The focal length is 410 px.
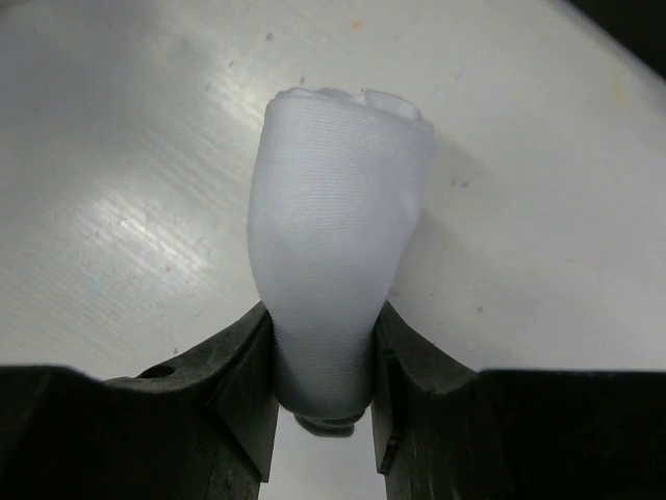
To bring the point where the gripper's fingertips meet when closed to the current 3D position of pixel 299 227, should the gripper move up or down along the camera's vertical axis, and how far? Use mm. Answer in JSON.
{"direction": "up", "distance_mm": 24}

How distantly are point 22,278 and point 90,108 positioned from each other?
0.091 meters

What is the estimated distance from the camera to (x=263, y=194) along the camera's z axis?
112mm

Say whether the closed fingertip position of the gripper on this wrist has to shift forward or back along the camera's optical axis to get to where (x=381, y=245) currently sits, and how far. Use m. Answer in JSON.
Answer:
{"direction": "back", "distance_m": 0.037}

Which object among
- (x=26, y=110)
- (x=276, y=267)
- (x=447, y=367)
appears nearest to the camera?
(x=447, y=367)

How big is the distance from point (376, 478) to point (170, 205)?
0.172 m

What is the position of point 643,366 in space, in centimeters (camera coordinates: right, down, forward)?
(17.3, 6.7, 23.1)

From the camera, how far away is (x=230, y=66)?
7.87 inches

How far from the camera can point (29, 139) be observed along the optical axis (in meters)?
0.196

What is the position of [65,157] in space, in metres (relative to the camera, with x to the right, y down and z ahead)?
(-0.135, -0.044, 0.198)

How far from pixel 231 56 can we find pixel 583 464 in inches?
8.45

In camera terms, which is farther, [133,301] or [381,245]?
[133,301]

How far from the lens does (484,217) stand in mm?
216

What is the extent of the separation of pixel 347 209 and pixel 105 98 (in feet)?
0.523

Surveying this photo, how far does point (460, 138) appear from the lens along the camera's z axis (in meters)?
0.211

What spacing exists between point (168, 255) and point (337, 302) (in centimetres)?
12.9

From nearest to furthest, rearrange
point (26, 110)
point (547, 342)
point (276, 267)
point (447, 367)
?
point (447, 367) < point (276, 267) < point (26, 110) < point (547, 342)

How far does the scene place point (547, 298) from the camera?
0.731ft

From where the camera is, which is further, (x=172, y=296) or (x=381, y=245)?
(x=172, y=296)

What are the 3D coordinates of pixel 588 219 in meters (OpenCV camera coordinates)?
(0.134, -0.016, 0.220)

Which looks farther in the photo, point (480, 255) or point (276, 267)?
point (480, 255)

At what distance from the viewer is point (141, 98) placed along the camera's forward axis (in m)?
0.198

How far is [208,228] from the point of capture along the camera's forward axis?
206 millimetres

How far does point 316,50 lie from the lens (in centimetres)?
20.2

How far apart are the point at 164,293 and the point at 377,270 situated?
13.8 cm

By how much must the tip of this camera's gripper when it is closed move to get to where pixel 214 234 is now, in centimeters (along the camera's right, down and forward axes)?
(-5.9, -2.5, 5.7)

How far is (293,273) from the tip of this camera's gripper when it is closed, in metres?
0.043
